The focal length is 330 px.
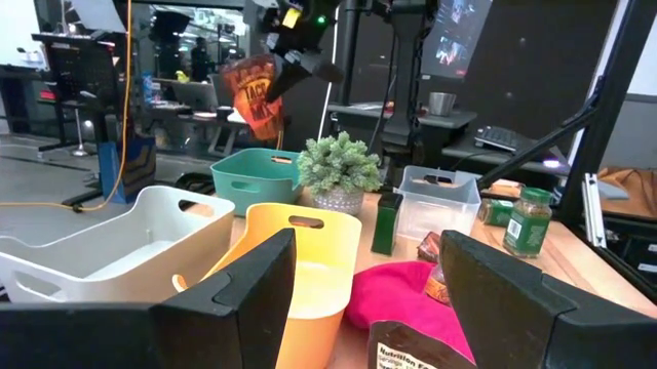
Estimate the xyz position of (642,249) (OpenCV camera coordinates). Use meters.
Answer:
(0.629, 0.125, 0.668)

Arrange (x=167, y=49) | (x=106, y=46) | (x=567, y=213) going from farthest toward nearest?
(x=167, y=49) → (x=106, y=46) → (x=567, y=213)

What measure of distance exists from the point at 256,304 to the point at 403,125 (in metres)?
0.67

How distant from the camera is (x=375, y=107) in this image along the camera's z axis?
1249mm

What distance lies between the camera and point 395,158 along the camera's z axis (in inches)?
29.46

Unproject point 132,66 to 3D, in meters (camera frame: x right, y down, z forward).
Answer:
(-1.289, -0.791, 2.136)

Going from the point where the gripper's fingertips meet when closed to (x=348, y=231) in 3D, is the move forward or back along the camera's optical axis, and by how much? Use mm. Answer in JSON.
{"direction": "forward", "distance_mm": 300}

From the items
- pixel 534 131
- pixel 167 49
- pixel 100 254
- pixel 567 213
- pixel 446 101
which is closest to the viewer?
pixel 100 254

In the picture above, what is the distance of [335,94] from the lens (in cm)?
123.5

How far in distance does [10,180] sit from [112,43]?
1.82m

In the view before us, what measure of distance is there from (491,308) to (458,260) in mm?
18

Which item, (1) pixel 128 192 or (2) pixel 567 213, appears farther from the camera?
(1) pixel 128 192

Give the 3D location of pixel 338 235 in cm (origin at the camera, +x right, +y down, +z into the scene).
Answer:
(0.8, 5.9, 41.6)

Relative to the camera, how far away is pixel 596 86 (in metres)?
0.63

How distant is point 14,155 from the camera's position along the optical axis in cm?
351.5

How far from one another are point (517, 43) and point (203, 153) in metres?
3.15

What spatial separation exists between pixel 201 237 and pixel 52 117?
4.80 m

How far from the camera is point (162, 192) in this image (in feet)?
1.45

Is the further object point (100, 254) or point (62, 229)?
point (62, 229)

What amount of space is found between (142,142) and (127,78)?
93.1cm

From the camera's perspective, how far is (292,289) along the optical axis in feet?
0.32

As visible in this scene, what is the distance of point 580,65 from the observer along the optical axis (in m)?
2.25

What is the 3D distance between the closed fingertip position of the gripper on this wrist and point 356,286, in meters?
0.27

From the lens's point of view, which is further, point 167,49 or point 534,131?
point 167,49

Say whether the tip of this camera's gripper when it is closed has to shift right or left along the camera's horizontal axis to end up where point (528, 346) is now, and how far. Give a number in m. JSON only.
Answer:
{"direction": "right", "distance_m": 0.029}

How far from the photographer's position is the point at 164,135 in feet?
12.20

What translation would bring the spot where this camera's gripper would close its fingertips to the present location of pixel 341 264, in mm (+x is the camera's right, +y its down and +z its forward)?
(2, 78, 309)
